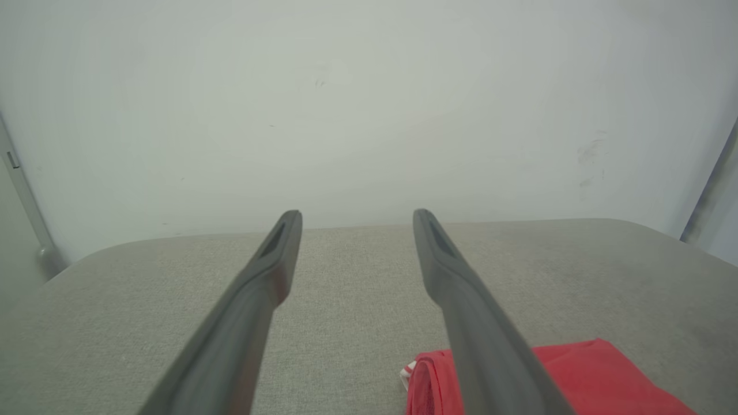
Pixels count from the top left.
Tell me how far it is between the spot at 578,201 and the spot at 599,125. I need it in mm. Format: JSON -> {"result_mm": 219}
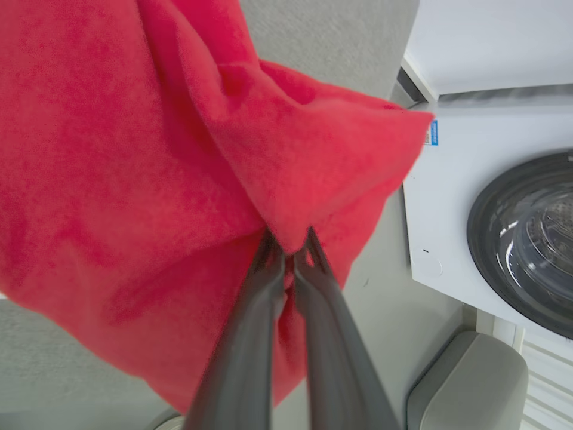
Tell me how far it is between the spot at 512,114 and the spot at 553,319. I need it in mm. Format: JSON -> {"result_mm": 488}
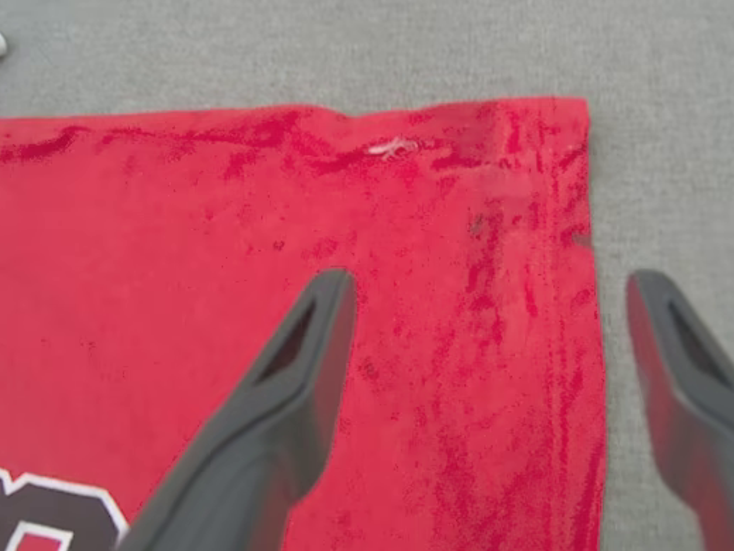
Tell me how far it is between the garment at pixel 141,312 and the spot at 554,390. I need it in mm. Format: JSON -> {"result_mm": 144}
